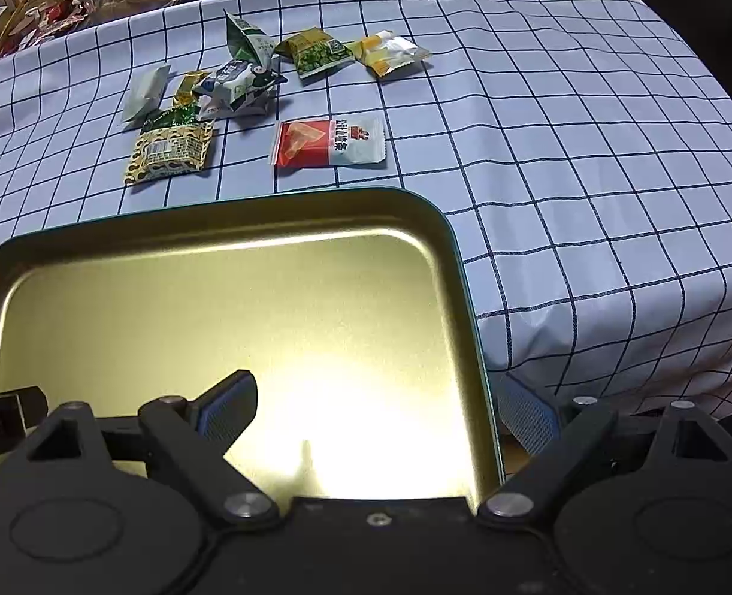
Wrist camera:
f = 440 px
Which is closer to where the photo was taken from, the point at (304, 216) or the point at (333, 401)? Return JSON. -> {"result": "point at (333, 401)"}
distance from the gold tray at (227, 222) to the checked cloth at (550, 126) in centimetres? Return JSON. -> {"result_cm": 24.2}
Along the viewing direction, how far away is the gold tray at (227, 222) in centimetres? Return JSON. -> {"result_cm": 24.8}
how far away is the checked cloth at (550, 126) from the camera in this shot
In centimetres, please. Return JSON. -> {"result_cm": 30.1}
What distance separates the point at (450, 462) from the camera in centimetres? Return JSON. -> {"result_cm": 20.1}
Which object, the point at (380, 115) or the point at (215, 297), has more distance to the camera? Return JSON. -> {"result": "point at (380, 115)"}
